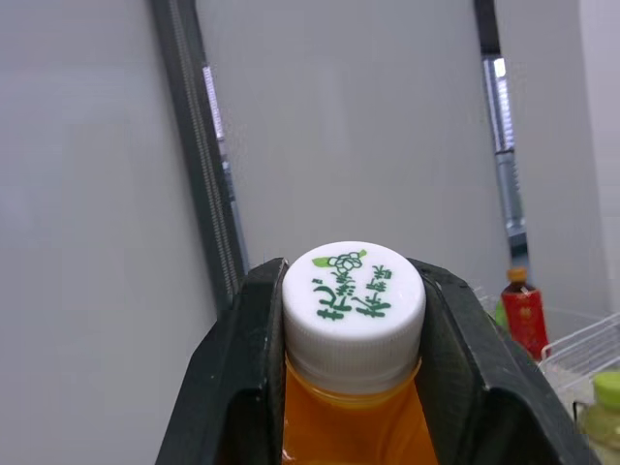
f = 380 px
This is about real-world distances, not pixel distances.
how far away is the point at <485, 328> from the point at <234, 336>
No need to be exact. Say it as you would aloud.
forty-three millimetres
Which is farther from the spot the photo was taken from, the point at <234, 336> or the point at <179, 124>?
the point at <179, 124>
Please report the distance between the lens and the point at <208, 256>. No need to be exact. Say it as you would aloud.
seven hundred eighteen millimetres
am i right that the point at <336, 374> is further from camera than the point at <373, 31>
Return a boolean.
false
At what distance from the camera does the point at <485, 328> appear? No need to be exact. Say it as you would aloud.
sixty-five millimetres
